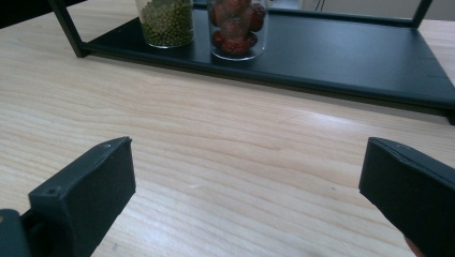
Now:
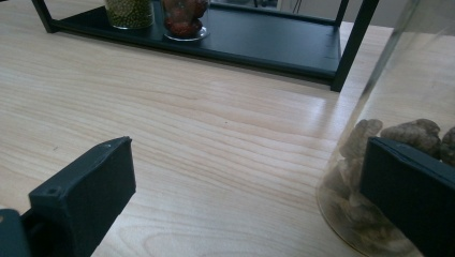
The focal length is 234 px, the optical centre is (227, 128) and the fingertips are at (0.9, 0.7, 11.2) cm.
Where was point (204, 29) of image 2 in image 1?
[260, 44]
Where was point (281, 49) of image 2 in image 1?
[359, 66]
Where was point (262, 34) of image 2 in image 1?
[328, 46]
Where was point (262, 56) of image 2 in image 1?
[341, 78]
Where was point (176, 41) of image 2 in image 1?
[228, 61]
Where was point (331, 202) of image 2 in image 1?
out of view
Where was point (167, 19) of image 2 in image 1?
[218, 35]
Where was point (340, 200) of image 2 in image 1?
out of view
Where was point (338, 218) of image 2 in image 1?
out of view
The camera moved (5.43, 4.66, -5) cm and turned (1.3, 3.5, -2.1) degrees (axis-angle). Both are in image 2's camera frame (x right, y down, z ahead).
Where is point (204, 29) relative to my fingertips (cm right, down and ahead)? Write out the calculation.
Same point in image 1: (260, 44)
Lens distortion: small
Without the rotation = (260, 44) rotated by (-1.3, -3.5, 2.1) degrees = (248, 51)
Disparity in x = 248 − 204 = 44 px
Pixels from centre = 248 − 227 = 21 px
Depth = (focal length × move right − pixels from centre × move ahead) / disparity = (234 × 5.43 − 21 × (-5)) / 44 = (1270.62 − (-105)) / 44 = 1375.62 / 44 = 31.3 cm
Right of the camera = (x − centre x) × depth / focal length = (204 − 227) × 31.3 / 234 = -3.1 cm
Down from the camera = (y − centre y) × depth / focal length = (29 − 128) × 31.3 / 234 = -13.2 cm
Offset = (right, down, depth) − fingertips = (-3.1, -13.2, 31.3) − (0.9, 0.7, 11.2) = (-4.0, -13.9, 20.1) cm
Between the fingers? no
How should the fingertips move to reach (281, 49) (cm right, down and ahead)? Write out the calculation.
Same point in image 1: (359, 66)
Lens distortion: small
Without the rotation = (359, 66) rotated by (-1.3, -3.5, 2.1) degrees = (342, 78)
Disparity in x = 342 − 281 = 61 px
Pixels from centre = 342 − 227 = 115 px
Depth = (focal length × move right − pixels from centre × move ahead) / disparity = (234 × 5.43 − 115 × (-5)) / 61 = (1270.62 − (-575)) / 61 = 1845.62 / 61 = 30.3 cm
Right of the camera = (x − centre x) × depth / focal length = (281 − 227) × 30.3 / 234 = 7.0 cm
Down from the camera = (y − centre y) × depth / focal length = (49 − 128) × 30.3 / 234 = -10.2 cm
Offset = (right, down, depth) − fingertips = (7.0, -10.2, 30.3) − (0.9, 0.7, 11.2) = (6.1, -10.9, 19.1) cm
Between the fingers? no
